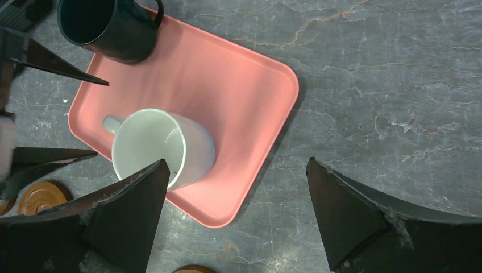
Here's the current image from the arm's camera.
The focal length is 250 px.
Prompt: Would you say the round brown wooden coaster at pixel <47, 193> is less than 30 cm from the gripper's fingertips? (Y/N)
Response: N.

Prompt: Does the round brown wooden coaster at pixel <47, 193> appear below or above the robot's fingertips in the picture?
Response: The round brown wooden coaster at pixel <47, 193> appears below the robot's fingertips in the picture.

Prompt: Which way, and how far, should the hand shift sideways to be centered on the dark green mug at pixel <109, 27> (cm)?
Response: Roughly 15 cm to the left.

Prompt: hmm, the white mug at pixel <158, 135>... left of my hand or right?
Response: The answer is left.

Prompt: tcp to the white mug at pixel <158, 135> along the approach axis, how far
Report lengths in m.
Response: 0.11 m more.

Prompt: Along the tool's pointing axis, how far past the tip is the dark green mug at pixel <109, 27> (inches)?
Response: 7 in from the fingertips.

